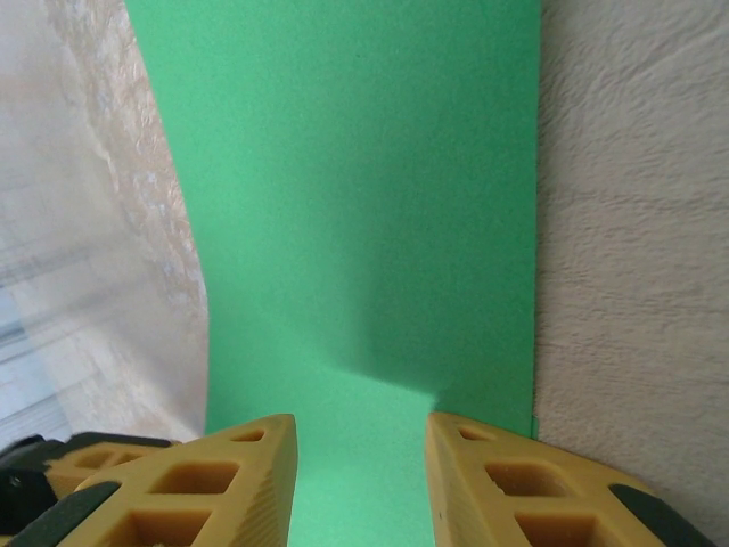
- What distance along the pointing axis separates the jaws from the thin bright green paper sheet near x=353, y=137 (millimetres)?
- 10 millimeters
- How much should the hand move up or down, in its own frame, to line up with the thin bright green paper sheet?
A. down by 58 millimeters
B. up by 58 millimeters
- B.
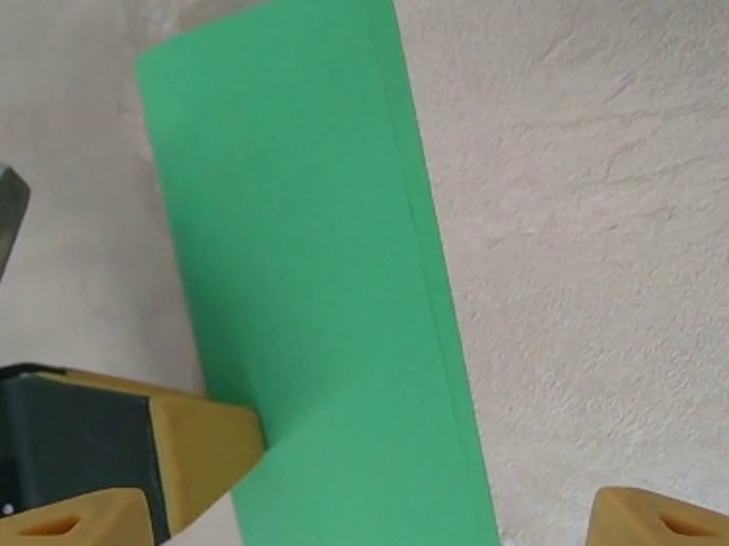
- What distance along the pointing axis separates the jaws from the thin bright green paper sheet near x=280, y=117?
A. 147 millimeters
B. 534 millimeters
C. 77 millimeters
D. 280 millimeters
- A.
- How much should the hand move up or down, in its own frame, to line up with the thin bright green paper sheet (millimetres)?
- Up by 6 millimeters
